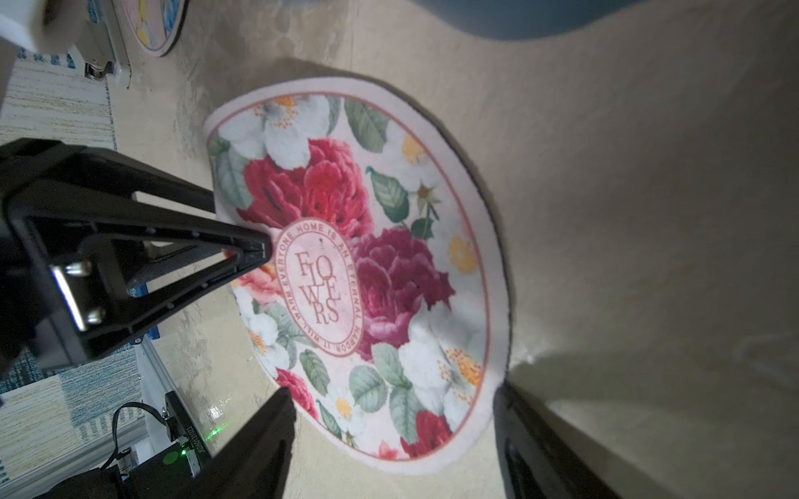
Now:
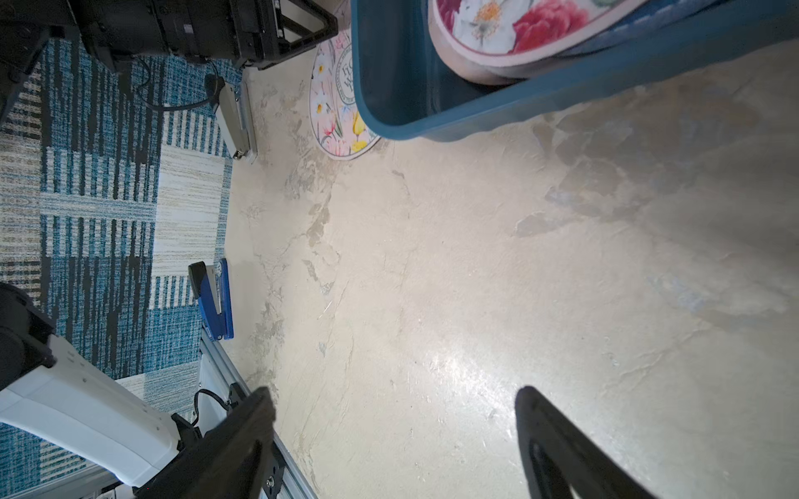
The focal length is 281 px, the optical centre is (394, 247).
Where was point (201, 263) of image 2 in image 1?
hidden
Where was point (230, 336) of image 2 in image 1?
[156, 335]
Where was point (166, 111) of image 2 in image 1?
out of view
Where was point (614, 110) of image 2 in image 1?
out of view
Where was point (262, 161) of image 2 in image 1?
[140, 81]
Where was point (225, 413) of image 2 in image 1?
[164, 426]
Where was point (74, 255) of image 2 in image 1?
out of view
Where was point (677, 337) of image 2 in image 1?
out of view
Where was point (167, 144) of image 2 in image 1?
out of view
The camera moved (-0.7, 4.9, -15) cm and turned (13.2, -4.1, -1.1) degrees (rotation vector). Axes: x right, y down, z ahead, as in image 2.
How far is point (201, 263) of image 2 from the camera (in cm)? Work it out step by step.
In image 1: hidden, so can't triangulate
Depth ≈ 55.6 cm
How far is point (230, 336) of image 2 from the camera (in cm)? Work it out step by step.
In image 1: (156, 335)
Lens distortion: small
Corrected for the turn = (156, 335) rotated by (-13.2, 4.1, 1.1) degrees = (165, 400)
Shift in x = 165 - 230 = -65 px
Pixels from centre = 165 - 394 = -229 px
Depth = (focal length · move right - pixels from centre · move ahead) / shift = (281 · (-0.7) - (-229) · (-15)) / (-65) = (-196.7 - 3435) / (-65) = -3631.7 / (-65) = 55.9 cm
